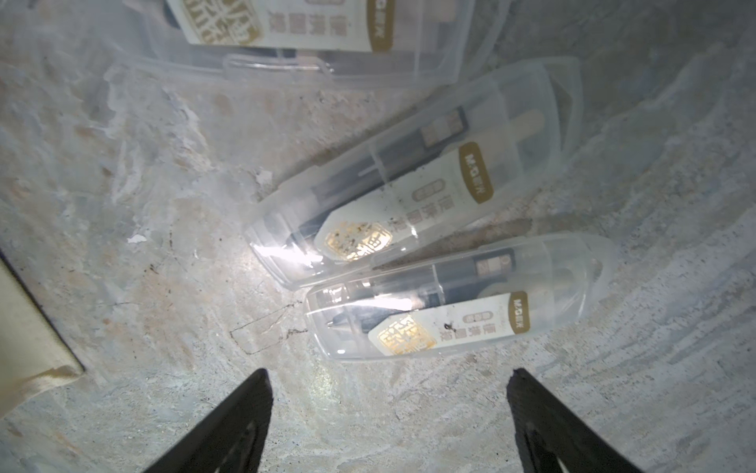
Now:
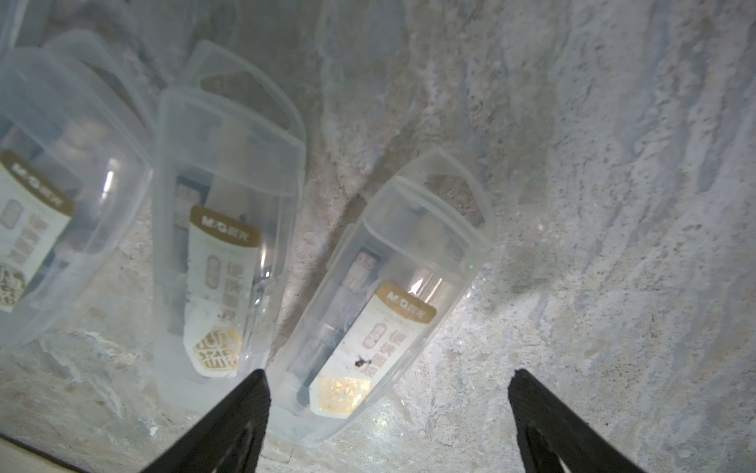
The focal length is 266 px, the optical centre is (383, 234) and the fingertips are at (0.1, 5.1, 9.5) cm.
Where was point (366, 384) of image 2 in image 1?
[432, 342]
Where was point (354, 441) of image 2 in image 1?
[331, 372]
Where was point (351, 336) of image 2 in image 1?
[463, 305]
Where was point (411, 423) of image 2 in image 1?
[391, 386]
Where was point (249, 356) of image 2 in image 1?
[370, 261]
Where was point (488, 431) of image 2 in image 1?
[435, 424]
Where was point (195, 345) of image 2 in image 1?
[342, 222]
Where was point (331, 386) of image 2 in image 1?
[406, 327]
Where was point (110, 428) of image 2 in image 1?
[83, 201]
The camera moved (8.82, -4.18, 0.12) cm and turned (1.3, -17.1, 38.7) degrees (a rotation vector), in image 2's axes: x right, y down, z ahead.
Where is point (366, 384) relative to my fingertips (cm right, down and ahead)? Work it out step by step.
Match in image 1: (432, 342)
Lens distortion: small
Without the rotation = (432, 342) rotated by (-1.3, 17.1, -38.7) degrees = (588, 273)
Parallax in x = 588 - 366 = 222 px
Pixels from centre = 588 - 383 = 205 px
Depth = (focal length * move right - pixels from centre * move ahead) / parallax = (266 * 8.82 - 205 * 0.12) / 222 = (2346.12 - 24.6) / 222 = 2321.52 / 222 = 10.5 cm
Right of the camera ~ -0.7 cm
Down from the camera ~ 5.5 cm
Offset = (right, down, depth) - fingertips = (-0.7, 5.5, 10.5) - (0.1, 5.1, 9.5) = (-0.8, 0.4, 1.0) cm
Would closing now pinch that exact spot? maybe
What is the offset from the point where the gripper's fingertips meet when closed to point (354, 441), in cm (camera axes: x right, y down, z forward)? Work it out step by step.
Match in image 1: (331, 372)
Lens distortion: small
Without the rotation = (331, 372) rotated by (-1.3, 17.1, -38.7) degrees = (510, 361)
Parallax in x = 510 - 354 = 156 px
Pixels from centre = 510 - 383 = 127 px
Depth = (focal length * move right - pixels from centre * move ahead) / parallax = (266 * 8.82 - 127 * 0.12) / 156 = (2346.12 - 15.24) / 156 = 2330.88 / 156 = 14.9 cm
Right of the camera ~ -1.6 cm
Down from the camera ~ 10.9 cm
Offset = (right, down, depth) - fingertips = (-1.6, 10.9, 14.9) - (0.1, 5.1, 9.5) = (-1.7, 5.8, 5.4) cm
Would closing now pinch that exact spot? no
